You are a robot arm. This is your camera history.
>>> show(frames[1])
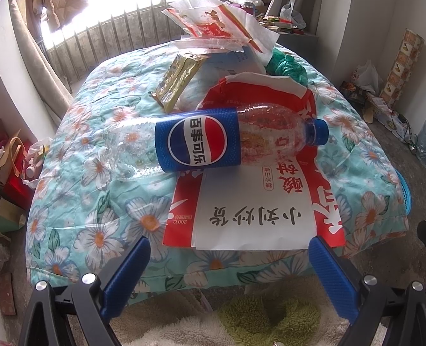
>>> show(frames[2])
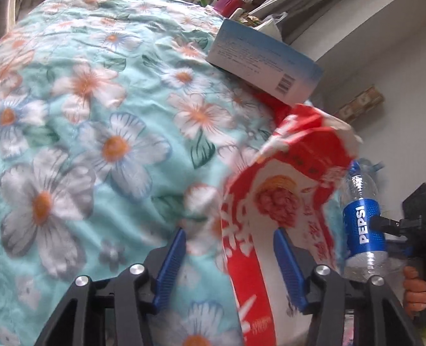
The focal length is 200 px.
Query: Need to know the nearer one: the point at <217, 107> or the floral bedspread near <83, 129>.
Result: the floral bedspread near <83, 129>
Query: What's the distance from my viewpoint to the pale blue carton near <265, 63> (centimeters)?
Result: about 22 cm
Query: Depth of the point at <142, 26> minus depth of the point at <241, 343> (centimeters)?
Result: about 11 cm
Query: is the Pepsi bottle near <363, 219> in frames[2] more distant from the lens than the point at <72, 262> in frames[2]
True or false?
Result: true
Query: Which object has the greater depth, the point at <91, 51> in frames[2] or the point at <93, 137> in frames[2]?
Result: the point at <91, 51> in frames[2]
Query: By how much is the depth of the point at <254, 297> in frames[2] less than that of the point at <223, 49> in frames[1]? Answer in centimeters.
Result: 13 cm
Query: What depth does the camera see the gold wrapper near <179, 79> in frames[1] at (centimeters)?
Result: about 27 cm
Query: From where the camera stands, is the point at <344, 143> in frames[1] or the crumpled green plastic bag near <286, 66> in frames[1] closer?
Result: the point at <344, 143> in frames[1]
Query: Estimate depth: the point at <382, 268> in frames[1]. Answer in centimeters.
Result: about 53 cm
